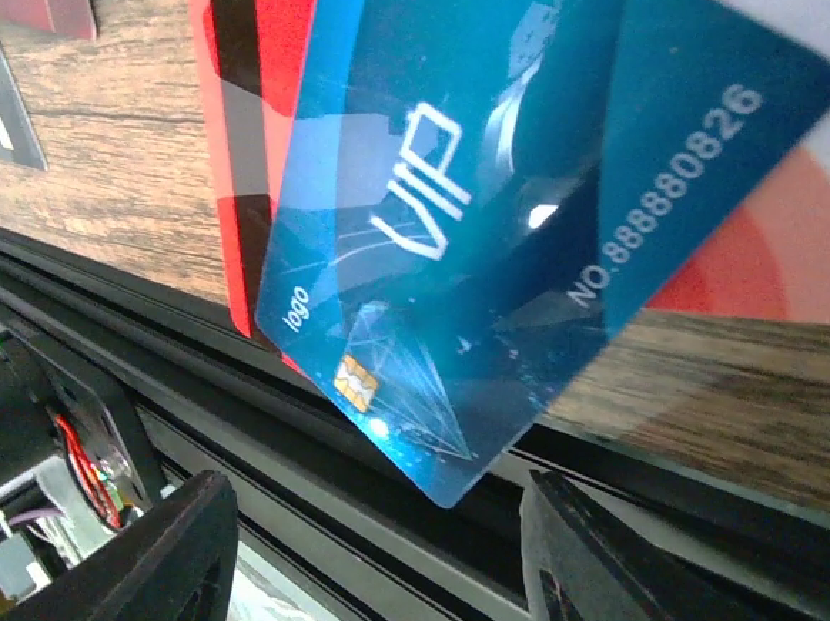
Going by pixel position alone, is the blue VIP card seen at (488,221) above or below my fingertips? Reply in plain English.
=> The blue VIP card seen at (488,221) appears above the fingertips in the 2D image.
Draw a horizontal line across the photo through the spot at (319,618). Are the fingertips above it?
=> Yes.
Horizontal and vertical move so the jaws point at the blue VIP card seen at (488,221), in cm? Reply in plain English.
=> 1 cm right and 5 cm up, roughly.
